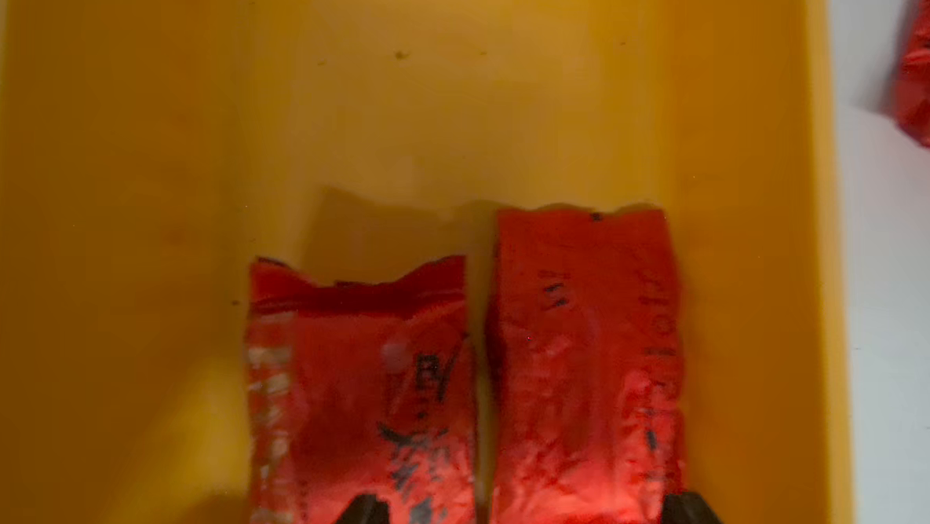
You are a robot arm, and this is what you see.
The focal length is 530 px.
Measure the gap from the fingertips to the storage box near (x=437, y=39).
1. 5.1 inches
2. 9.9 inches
1. 5.1 inches
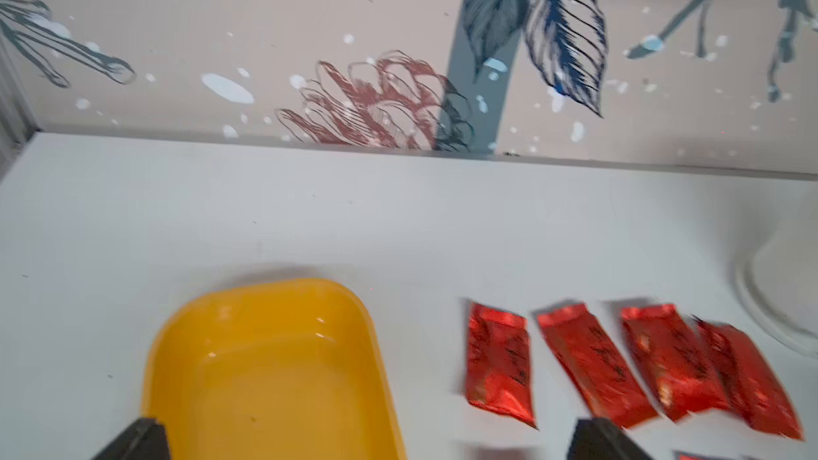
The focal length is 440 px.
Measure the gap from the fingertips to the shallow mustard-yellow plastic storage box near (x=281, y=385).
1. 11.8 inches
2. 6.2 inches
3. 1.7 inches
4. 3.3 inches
1. 11.8 inches
